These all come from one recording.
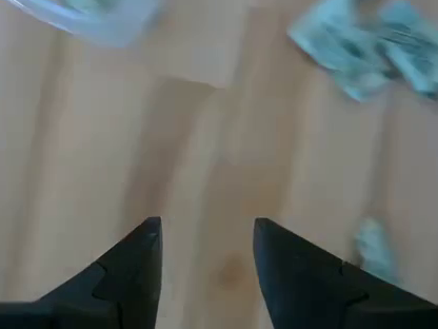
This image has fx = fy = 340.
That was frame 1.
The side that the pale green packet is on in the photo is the right.
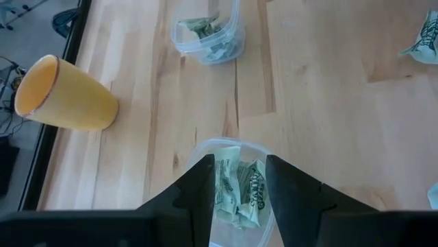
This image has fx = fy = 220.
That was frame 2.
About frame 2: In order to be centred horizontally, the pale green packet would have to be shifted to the left.
